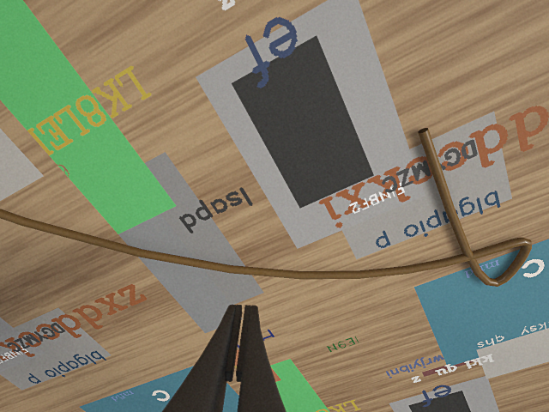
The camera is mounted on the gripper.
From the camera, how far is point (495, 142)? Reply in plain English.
That's 148mm.
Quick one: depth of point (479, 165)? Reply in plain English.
Somewhere near 153mm.
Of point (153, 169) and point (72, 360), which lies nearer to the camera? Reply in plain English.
point (153, 169)
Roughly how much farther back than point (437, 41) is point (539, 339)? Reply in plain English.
Around 78mm, I think.
